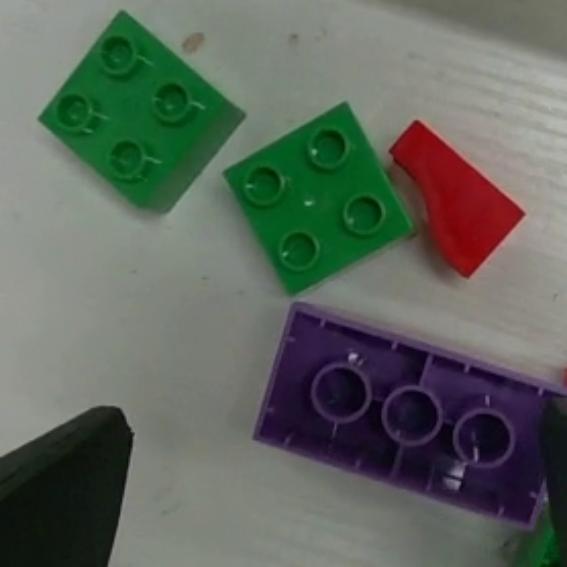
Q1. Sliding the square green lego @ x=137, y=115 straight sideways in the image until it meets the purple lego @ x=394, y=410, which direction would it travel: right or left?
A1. Right

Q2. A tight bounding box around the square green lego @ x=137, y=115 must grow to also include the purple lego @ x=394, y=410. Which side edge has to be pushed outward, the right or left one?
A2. Right

